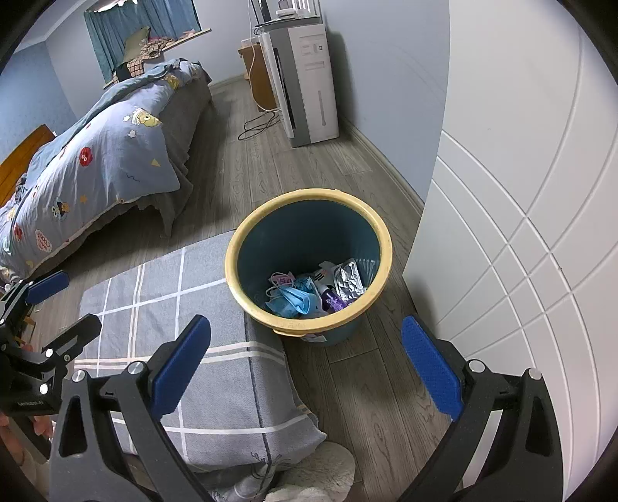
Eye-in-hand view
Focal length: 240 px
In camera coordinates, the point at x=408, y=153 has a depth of 60 cm.
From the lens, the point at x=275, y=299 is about 46 cm away.
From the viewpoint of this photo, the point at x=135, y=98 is 60 cm away.
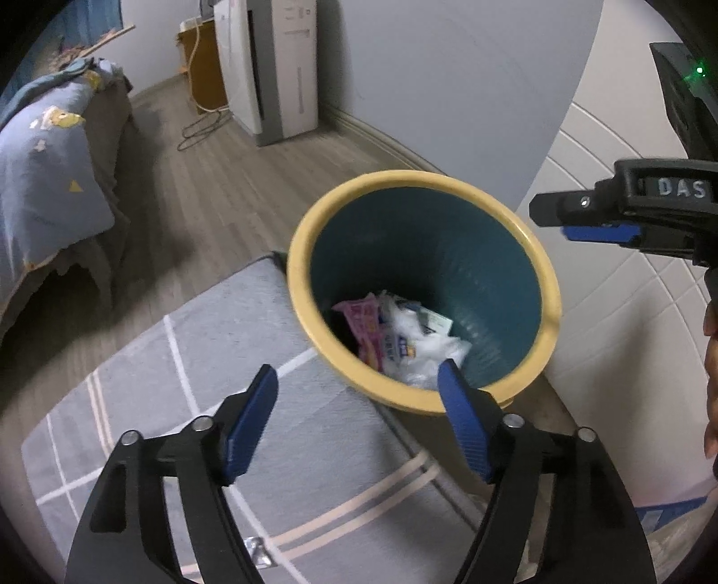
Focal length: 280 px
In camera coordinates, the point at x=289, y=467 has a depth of 17 cm.
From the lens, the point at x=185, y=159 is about 77 cm away.
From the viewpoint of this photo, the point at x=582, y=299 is 31 cm away.
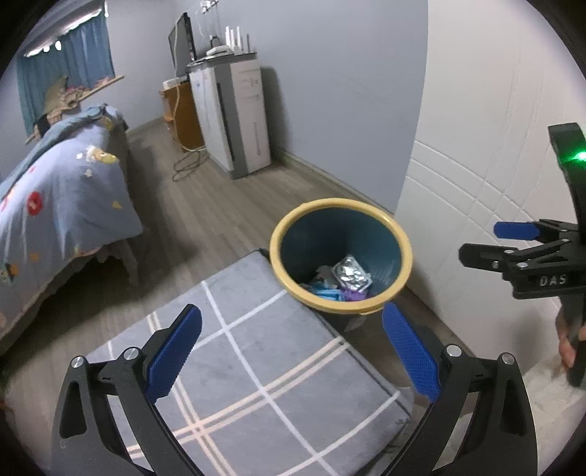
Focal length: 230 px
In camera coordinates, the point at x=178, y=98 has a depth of 109 cm.
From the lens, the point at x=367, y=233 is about 49 cm away.
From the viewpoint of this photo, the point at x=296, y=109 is 83 cm away.
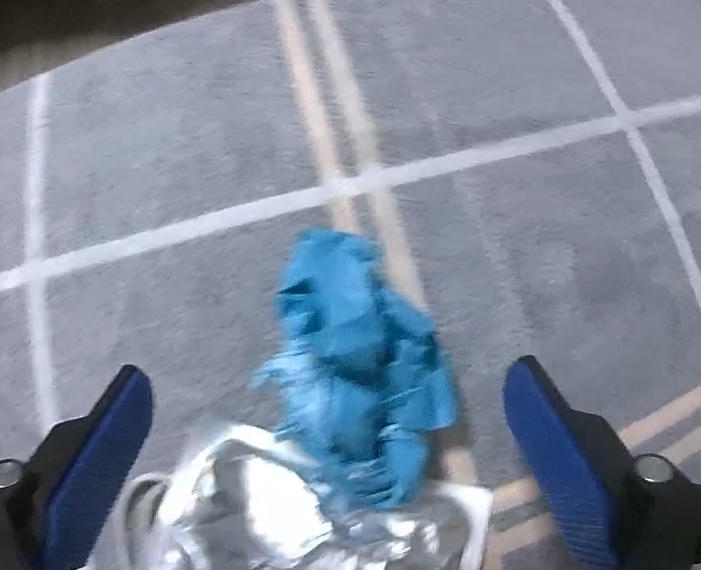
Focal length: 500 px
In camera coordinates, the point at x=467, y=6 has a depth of 20 cm.
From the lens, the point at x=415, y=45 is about 19 cm away.
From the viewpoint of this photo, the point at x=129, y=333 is 16 cm away.
